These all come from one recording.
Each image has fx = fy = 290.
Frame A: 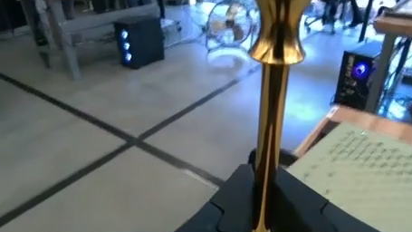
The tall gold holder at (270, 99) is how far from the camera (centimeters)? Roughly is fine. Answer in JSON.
{"result_cm": 8}
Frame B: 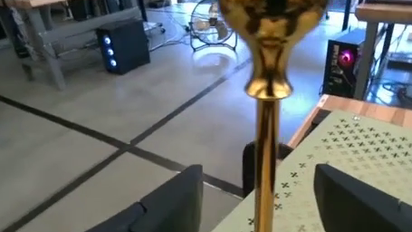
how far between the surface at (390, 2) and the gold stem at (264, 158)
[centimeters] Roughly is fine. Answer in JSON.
{"result_cm": 185}
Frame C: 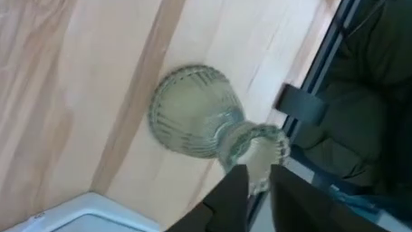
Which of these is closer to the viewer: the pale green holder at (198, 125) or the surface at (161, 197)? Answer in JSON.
{"result": "pale green holder at (198, 125)"}
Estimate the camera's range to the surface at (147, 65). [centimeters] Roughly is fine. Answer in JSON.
{"result_cm": 21}
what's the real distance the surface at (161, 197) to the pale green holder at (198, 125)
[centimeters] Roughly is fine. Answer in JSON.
{"result_cm": 9}
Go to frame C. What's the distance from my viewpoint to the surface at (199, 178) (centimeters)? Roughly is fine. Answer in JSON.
{"result_cm": 26}
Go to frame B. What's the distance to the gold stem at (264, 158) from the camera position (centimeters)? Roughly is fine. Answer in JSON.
{"result_cm": 9}
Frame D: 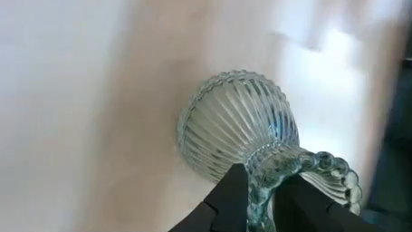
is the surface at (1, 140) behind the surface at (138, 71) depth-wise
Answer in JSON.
{"result": false}
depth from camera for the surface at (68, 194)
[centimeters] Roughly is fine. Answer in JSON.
{"result_cm": 15}
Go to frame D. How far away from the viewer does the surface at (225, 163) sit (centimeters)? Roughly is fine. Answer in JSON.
{"result_cm": 12}
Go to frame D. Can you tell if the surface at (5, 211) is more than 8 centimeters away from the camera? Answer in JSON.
{"result": true}
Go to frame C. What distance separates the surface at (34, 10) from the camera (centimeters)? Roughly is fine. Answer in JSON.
{"result_cm": 17}
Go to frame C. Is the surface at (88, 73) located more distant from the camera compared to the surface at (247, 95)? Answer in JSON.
{"result": false}
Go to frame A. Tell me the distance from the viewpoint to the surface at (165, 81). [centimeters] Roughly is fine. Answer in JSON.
{"result_cm": 309}
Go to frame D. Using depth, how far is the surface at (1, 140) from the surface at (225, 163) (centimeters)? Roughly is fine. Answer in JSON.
{"result_cm": 10}
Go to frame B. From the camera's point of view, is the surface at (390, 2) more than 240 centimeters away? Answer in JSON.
{"result": false}
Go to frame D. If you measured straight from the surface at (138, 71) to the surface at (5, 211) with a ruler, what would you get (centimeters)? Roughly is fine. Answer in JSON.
{"result_cm": 9}
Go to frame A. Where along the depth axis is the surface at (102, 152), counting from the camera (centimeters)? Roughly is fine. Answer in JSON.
{"result_cm": 205}
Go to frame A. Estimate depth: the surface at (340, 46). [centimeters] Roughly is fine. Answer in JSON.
{"result_cm": 381}
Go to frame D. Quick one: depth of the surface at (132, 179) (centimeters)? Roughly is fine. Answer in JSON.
{"result_cm": 16}
